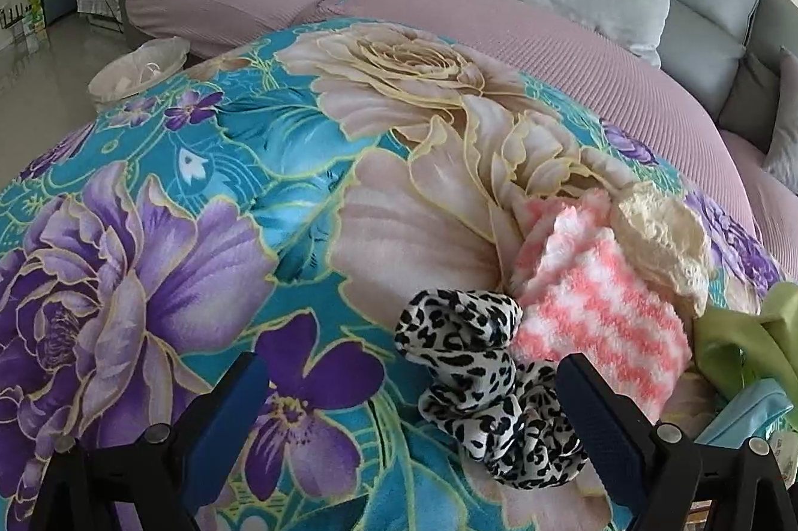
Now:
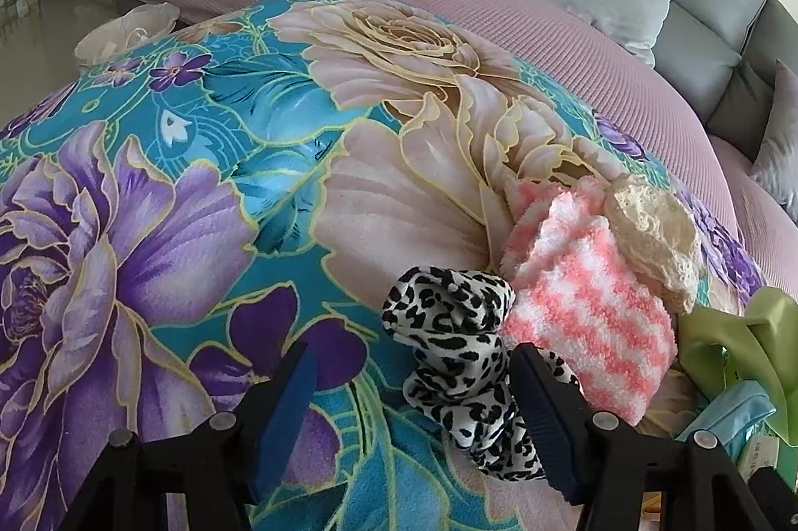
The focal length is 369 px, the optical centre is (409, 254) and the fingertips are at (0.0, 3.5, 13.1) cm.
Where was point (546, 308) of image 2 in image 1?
[555, 321]
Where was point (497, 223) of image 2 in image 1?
[507, 240]
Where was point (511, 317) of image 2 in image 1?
[521, 332]
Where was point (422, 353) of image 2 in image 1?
[434, 371]
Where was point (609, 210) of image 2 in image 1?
[614, 221]
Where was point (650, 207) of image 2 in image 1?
[657, 213]
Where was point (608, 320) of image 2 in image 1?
[618, 329]
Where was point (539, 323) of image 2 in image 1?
[549, 336]
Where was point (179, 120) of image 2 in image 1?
[196, 158]
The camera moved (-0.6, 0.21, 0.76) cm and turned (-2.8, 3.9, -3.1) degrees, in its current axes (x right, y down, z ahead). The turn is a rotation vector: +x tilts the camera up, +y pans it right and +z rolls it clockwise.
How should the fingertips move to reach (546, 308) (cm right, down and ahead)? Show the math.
Match in image 1: (555, 321)
Lens distortion: too large to triangulate
Depth ≈ 14.5 cm
Right of the camera ≈ 5.7 cm
Down from the camera ≈ 2.2 cm
Offset = (right, down, depth) - fingertips = (5.7, 2.2, 14.5) - (0.0, 3.5, 13.1) = (5.7, -1.3, 1.4) cm
Between the fingers? no
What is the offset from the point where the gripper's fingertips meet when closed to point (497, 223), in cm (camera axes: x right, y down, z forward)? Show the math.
Match in image 1: (507, 240)
Lens distortion: small
With the camera's turn undone = (507, 240) rotated by (2.8, -3.9, 3.1) degrees = (482, 227)
Disparity in x = 482 - 497 = -15 px
Pixels from centre = 482 - 409 = 73 px
Depth = (focal length · move right - pixels from centre · move ahead) / disparity = (369 · (-0.6) - 73 · 0.76) / (-15) = (-221.4 - 55.48) / (-15) = -276.88 / (-15) = 18.5 cm
Right of the camera = (x - centre x) · depth / focal length = (497 - 409) · 18.5 / 369 = 4.4 cm
Down from the camera = (y - centre y) · depth / focal length = (223 - 254) · 18.5 / 369 = -1.6 cm
Offset = (right, down, depth) - fingertips = (4.4, -1.6, 18.5) - (0.0, 3.5, 13.1) = (4.4, -5.1, 5.4) cm
Between the fingers? no
